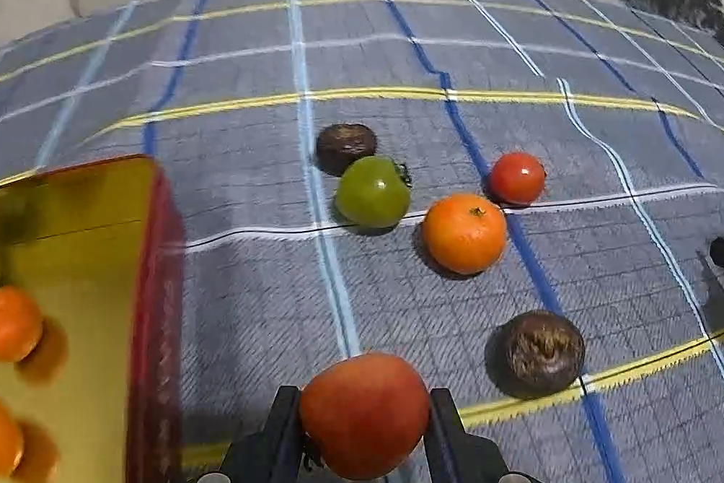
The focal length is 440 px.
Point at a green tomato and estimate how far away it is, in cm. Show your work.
Pixel: (371, 191)
Edges: (335, 193), (410, 193)
Span in pixels = 410 - 335 = 75 px
Physical span ~ 3.7 cm
Depth = focal length * physical span / span in pixels = 440 * 3.7 / 75 = 21.7 cm
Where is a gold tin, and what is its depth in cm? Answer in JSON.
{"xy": [72, 201], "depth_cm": 20.3}
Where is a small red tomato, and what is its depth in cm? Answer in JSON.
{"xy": [517, 177], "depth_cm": 22.8}
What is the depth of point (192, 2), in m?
0.416
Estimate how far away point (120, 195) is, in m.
0.209
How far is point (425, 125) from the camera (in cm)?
28.2
